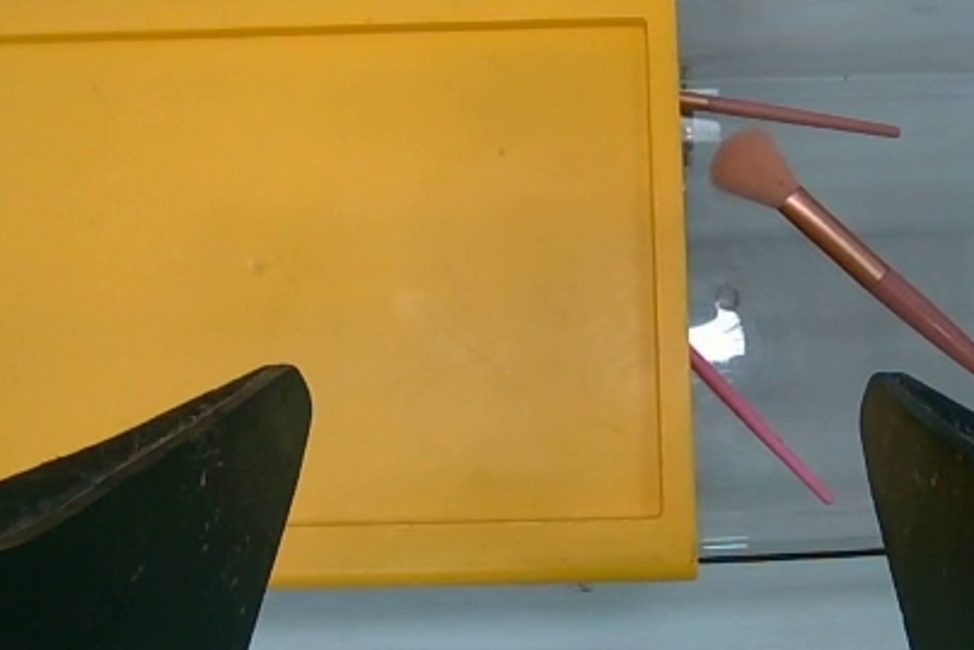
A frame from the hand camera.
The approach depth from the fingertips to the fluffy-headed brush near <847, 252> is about 12 cm.
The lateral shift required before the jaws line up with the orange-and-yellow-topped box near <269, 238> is 9 cm left.
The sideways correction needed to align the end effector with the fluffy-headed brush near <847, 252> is 8 cm right.
